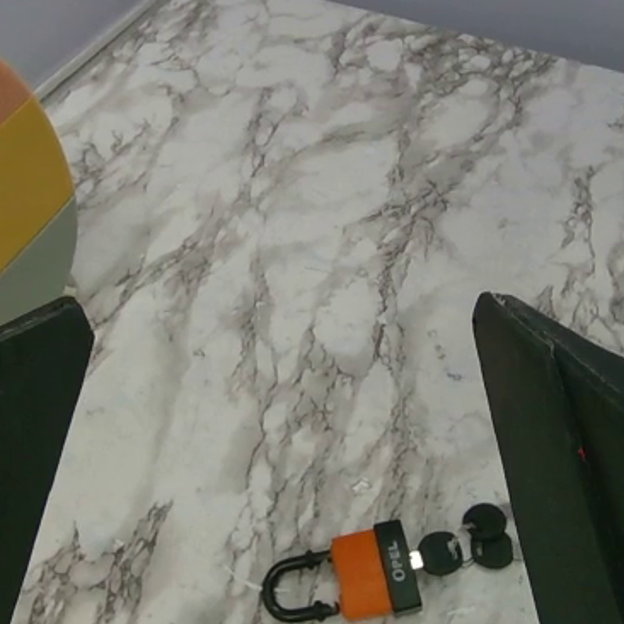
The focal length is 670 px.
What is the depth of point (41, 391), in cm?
12.2
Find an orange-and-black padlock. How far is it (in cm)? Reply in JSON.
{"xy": [372, 563], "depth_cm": 35.8}
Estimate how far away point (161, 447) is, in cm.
42.7
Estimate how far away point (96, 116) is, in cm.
64.6
